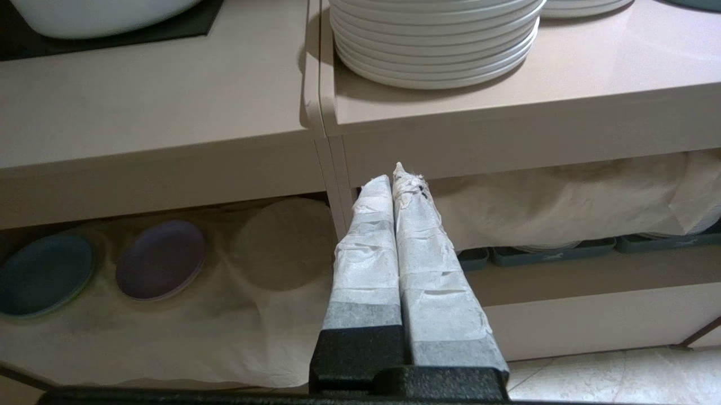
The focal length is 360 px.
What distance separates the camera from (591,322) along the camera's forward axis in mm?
824

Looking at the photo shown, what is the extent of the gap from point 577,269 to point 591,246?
0.187 ft

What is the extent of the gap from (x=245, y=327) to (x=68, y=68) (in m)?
0.528

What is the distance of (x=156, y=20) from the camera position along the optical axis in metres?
0.576

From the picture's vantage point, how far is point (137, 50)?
0.533 meters

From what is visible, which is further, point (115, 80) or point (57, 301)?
point (57, 301)

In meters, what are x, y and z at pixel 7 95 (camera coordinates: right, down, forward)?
(-0.472, -0.147, 0.474)

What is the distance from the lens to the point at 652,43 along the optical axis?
41.5 centimetres

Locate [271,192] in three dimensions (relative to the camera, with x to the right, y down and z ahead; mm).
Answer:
(-109, -16, 436)

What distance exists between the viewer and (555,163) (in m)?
0.437

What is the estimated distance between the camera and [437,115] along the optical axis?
36.3cm

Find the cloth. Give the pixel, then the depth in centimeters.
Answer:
[169, 315], 71.8 centimeters

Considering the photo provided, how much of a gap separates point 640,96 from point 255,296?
0.683 meters

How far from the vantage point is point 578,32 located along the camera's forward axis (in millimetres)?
444

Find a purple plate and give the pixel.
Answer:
(160,259)

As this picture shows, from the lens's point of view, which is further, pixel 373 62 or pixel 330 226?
pixel 330 226

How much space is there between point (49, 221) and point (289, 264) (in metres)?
0.404

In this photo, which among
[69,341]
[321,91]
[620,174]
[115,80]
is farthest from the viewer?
[69,341]

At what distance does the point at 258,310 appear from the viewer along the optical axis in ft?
2.346
